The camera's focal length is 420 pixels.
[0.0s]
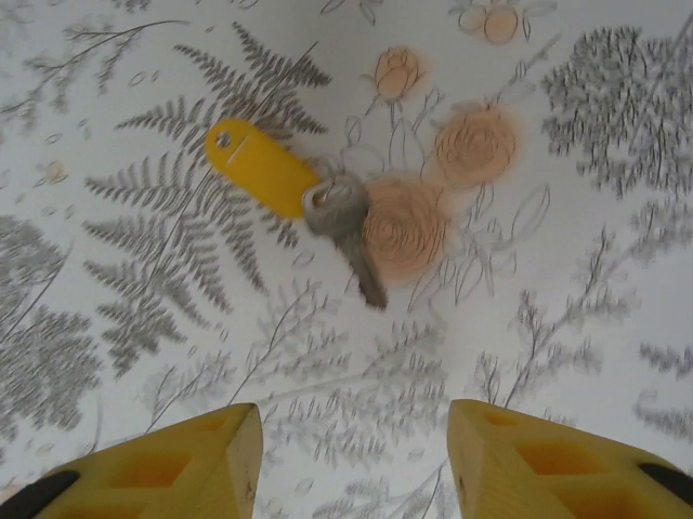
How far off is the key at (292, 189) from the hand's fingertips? 3.7 inches
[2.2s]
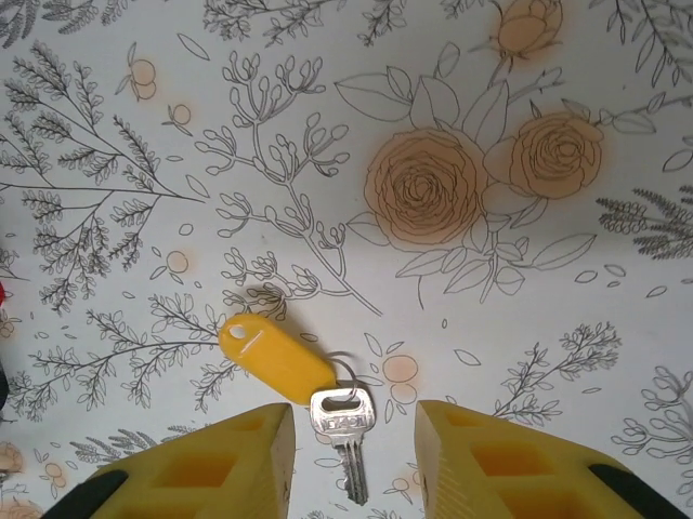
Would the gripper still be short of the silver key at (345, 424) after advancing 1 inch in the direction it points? yep
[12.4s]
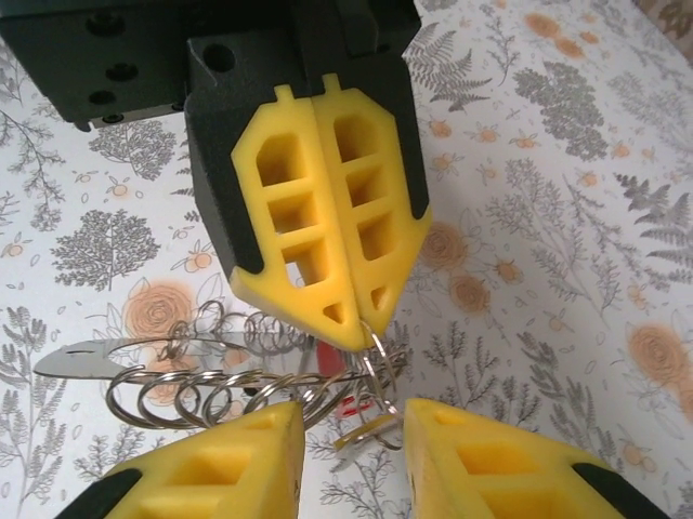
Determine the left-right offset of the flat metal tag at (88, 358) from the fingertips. left by 5.9 inches
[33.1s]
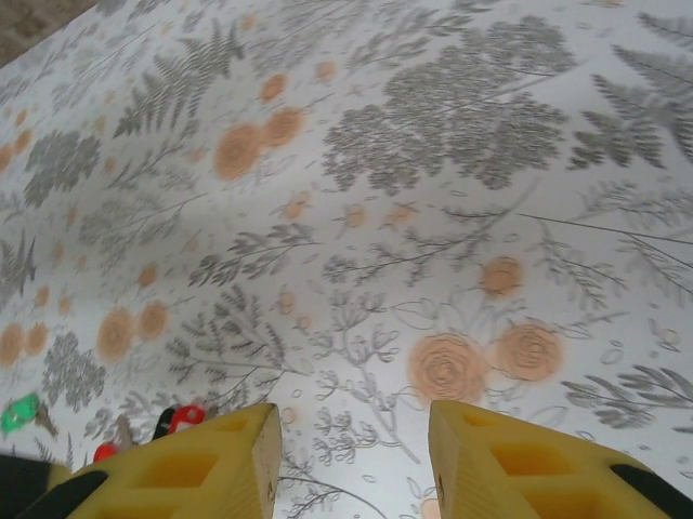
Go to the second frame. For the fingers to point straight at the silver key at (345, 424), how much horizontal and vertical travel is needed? left by 0.1 inches, down by 2.2 inches
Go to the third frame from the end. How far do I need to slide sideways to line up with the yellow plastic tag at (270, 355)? left by 1.2 inches
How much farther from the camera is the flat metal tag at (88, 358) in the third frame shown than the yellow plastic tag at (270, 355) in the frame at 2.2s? 3.4 inches
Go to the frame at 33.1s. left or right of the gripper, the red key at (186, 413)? left
